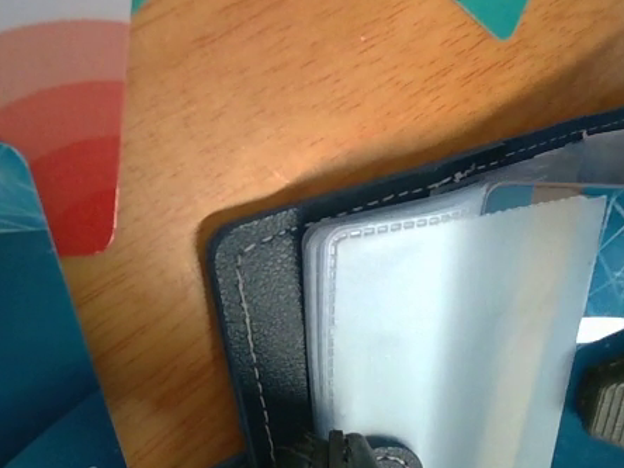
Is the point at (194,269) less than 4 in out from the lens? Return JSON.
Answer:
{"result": true}
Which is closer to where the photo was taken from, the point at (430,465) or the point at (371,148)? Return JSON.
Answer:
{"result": "point at (371,148)"}
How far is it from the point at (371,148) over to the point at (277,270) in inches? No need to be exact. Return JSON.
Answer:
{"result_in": 1}
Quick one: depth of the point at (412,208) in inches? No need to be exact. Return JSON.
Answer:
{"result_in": 3}
